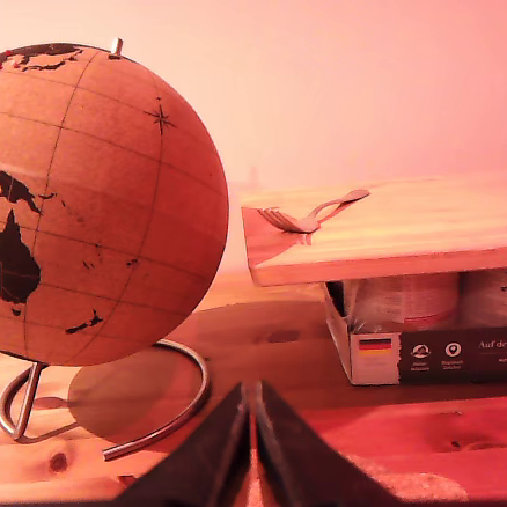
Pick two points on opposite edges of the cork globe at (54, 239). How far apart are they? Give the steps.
Physical span ≈ 22.4 cm
Edge pixels: (25, 358), (102, 49)
Apparent span = √((102 − 25)² + (358 − 49)²) = 318 px
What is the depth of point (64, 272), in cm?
34.2
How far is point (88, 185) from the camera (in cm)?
33.0
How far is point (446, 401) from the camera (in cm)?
46.1
